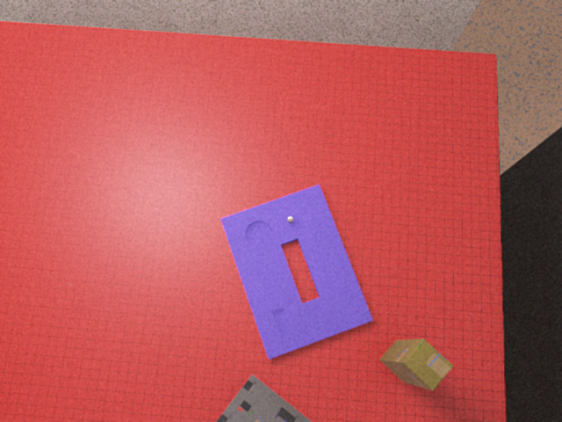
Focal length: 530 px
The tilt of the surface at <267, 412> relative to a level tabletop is 50°.
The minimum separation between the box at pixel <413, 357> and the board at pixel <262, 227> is 4.0 centimeters.
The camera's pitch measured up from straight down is 14°.
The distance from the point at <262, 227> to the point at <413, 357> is 27.3 centimeters.
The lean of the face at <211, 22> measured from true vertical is 0°.
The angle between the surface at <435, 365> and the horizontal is 0°.
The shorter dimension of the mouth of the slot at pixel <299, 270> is 2.5 centimeters.
